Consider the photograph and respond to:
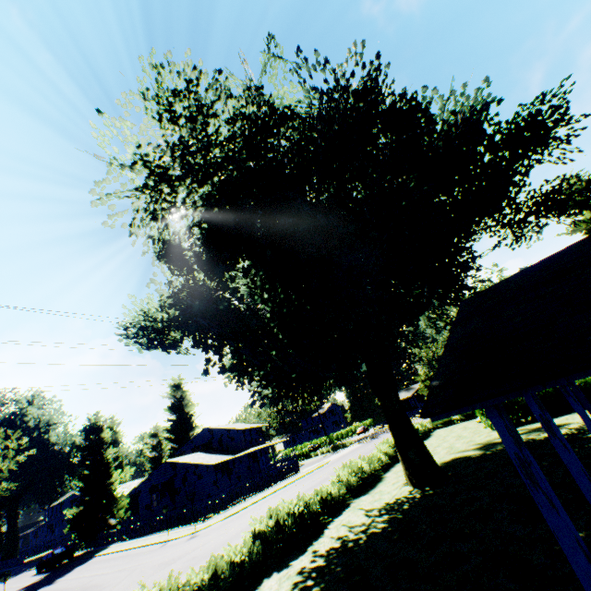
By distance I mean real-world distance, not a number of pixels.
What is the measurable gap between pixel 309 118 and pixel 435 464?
19021mm

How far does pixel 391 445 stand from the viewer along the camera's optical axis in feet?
79.8

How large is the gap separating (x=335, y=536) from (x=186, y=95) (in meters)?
19.9

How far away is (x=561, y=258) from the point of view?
22.3 feet

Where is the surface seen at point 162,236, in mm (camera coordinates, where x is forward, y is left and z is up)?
(13570, 6085, 2693)

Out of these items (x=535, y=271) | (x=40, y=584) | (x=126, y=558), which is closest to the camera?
(x=535, y=271)

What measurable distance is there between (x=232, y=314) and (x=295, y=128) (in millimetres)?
11956

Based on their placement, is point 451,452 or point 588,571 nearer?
point 588,571

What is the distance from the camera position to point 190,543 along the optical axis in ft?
65.3

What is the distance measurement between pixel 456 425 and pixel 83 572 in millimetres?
35312

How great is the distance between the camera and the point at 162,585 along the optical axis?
30.0 feet

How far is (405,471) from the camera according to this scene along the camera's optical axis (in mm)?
15305

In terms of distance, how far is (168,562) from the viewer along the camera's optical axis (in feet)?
55.9

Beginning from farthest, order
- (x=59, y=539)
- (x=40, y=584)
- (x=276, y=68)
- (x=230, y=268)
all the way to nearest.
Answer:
(x=59, y=539) > (x=40, y=584) > (x=276, y=68) > (x=230, y=268)

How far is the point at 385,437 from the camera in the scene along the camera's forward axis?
1741 inches

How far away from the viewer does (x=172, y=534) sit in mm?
25625

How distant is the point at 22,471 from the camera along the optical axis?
176 ft

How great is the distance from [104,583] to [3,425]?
57.6 meters

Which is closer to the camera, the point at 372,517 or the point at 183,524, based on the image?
the point at 372,517

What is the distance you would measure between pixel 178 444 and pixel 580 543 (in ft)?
245

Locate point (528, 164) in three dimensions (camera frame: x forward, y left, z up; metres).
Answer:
(16.38, -12.92, 7.24)

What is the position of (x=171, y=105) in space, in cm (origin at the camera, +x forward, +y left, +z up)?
(1411, 593, 906)

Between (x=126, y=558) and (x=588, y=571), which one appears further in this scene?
(x=126, y=558)
